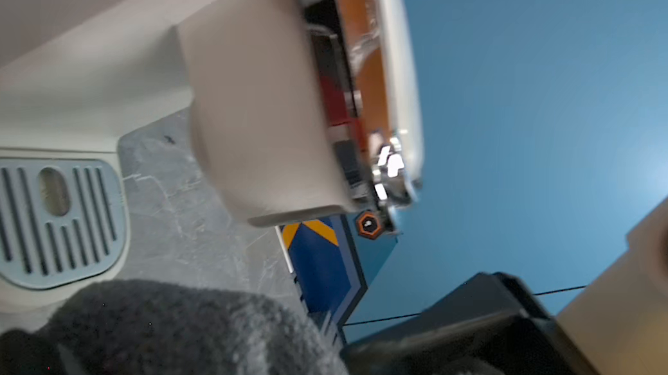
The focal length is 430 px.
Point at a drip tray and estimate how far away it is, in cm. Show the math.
Position in the image: (44, 207)
Edge pixels: (41, 289), (42, 158)
Apparent size = √((42 − 41)² + (289 − 158)²) = 131 px
Real size ≈ 7.3 cm
Depth = focal length × real size ÷ apparent size = 430 × 7.3 ÷ 131 = 24.0 cm
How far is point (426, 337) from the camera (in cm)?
15.4
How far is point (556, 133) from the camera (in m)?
0.556
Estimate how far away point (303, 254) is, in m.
0.670
